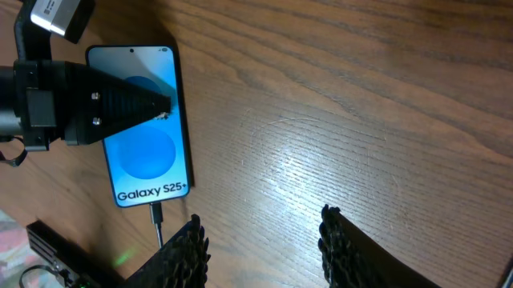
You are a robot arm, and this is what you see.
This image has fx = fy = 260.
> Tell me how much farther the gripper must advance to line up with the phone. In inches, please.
6.3 inches
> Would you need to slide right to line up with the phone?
No
